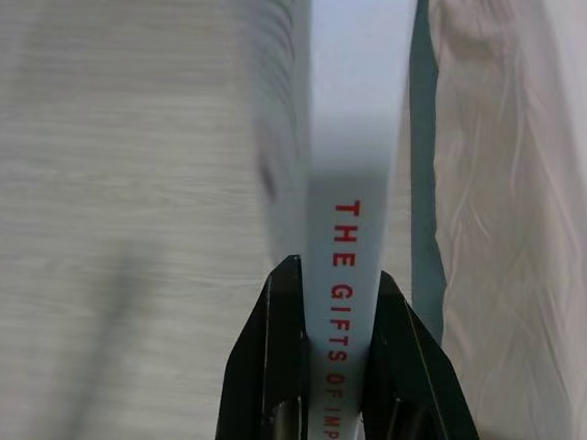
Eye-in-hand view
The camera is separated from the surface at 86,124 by 36.8 in.
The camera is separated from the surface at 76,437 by 29.8 in.
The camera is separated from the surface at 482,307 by 17.2 in.
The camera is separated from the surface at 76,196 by 34.5 in.
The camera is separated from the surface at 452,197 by 21.0 in.
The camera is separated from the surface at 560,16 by 16.5 in.
